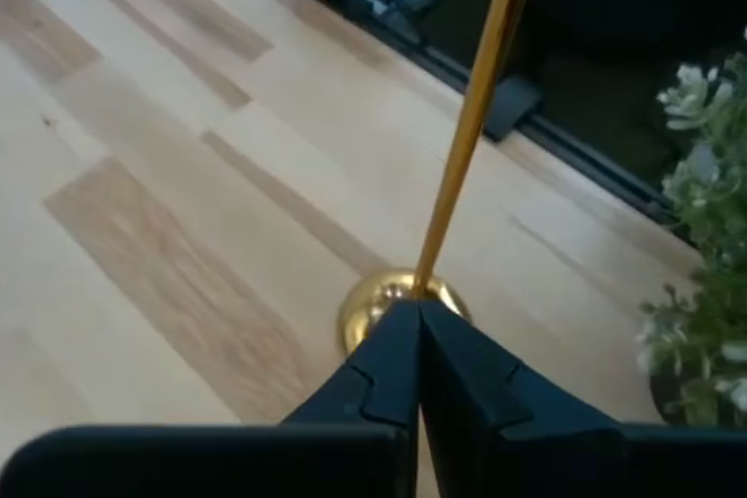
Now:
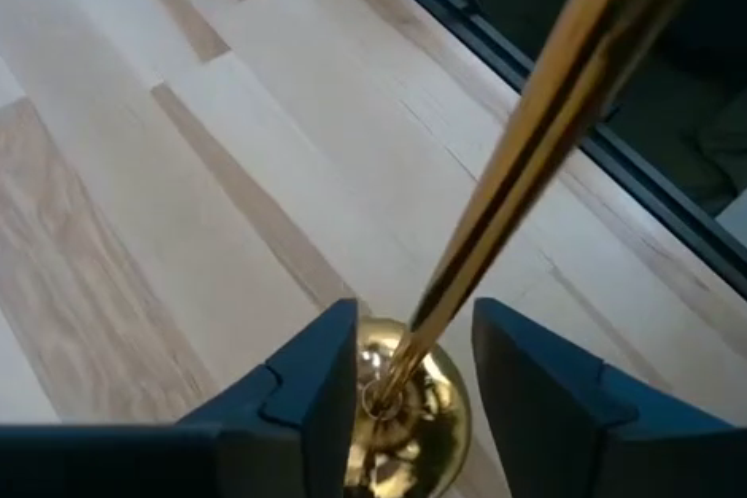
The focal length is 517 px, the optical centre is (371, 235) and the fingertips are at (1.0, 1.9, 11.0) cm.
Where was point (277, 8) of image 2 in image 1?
[278, 63]
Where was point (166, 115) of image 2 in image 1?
[215, 152]
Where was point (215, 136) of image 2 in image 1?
[255, 162]
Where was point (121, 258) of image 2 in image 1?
[206, 255]
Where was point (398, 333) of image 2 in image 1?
[410, 274]
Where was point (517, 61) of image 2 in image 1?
[462, 74]
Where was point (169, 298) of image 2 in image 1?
[247, 278]
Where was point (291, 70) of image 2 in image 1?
[300, 108]
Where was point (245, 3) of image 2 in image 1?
[255, 63]
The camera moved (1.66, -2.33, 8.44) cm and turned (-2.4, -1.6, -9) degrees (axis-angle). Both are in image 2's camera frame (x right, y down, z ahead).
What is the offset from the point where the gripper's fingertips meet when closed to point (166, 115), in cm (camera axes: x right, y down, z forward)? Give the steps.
In image 1: (215, 152)
Lens distortion: small
With the camera's turn undone = (215, 152) rotated by (2.4, 1.6, 9) degrees = (246, 108)
Shift in x = 246 - 166 = 80 px
Pixels from centre = 246 - 371 = -125 px
Depth = (focal length × move right - pixels from centre × move ahead) / shift = (517 × 1.66 - (-125) × 8.44) / 80 = (858.22 - (-1055)) / 80 = 1913.22 / 80 = 23.9 cm
Right of the camera = (x - centre x) × depth / focal length = (166 - 371) × 23.9 / 517 = -9.5 cm
Down from the camera = (y - centre y) × depth / focal length = (115 - 235) × 23.9 / 517 = -5.5 cm
From the fingertips = (right, down, depth) - fingertips = (-9.5, -5.5, 23.9) - (1.0, 1.9, 11.0) = (-10.5, -7.4, 12.9) cm
Would closing now pinch that exact spot? no
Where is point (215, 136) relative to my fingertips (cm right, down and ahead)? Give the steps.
In image 1: (255, 162)
Lens distortion: small
With the camera's turn undone = (255, 162) rotated by (2.4, 1.6, 9) degrees = (284, 124)
Shift in x = 284 - 215 = 69 px
Pixels from centre = 284 - 371 = -87 px
Depth = (focal length × move right - pixels from centre × move ahead) / shift = (517 × 1.66 - (-87) × 8.44) / 69 = (858.22 - (-734.28)) / 69 = 1592.5 / 69 = 23.1 cm
Right of the camera = (x - centre x) × depth / focal length = (215 - 371) × 23.1 / 517 = -7.0 cm
Down from the camera = (y - centre y) × depth / focal length = (136 - 235) × 23.1 / 517 = -4.4 cm
From the fingertips = (right, down, depth) - fingertips = (-7.0, -4.4, 23.1) - (1.0, 1.9, 11.0) = (-8.0, -6.3, 12.1) cm
Would closing now pinch that exact spot? no
